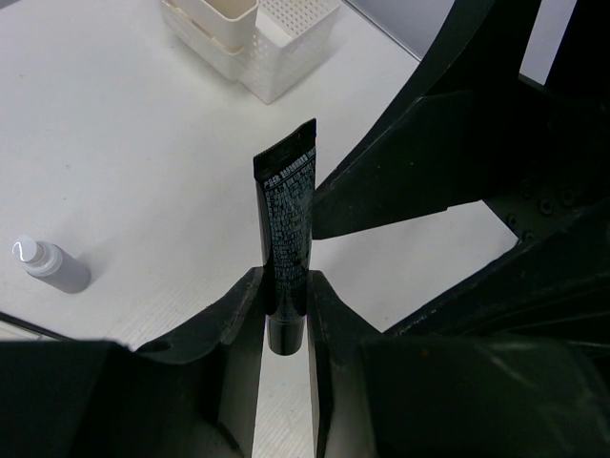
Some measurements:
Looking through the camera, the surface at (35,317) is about 36 cm away.
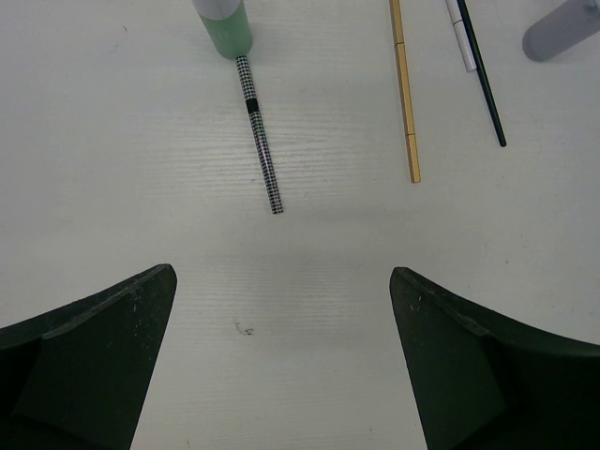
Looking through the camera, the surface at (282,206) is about 31 cm away.
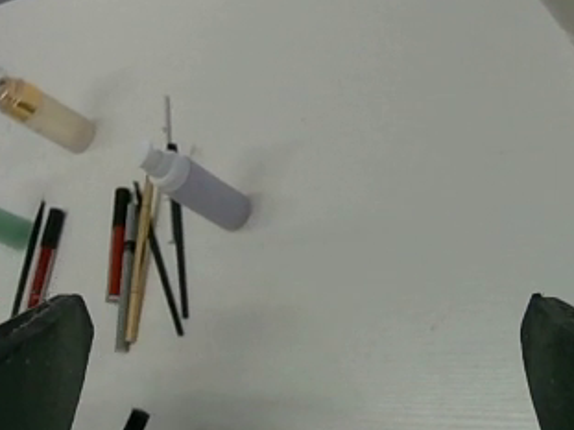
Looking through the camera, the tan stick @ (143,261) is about 60 cm away.
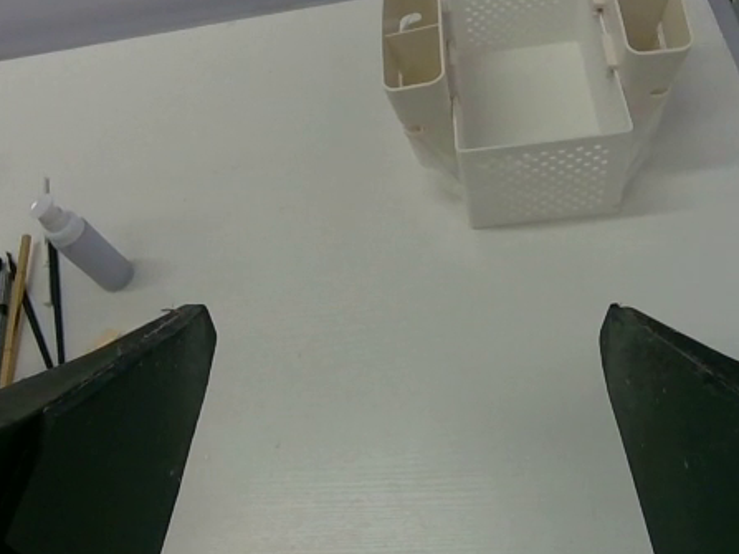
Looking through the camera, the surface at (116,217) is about 61 cm away.
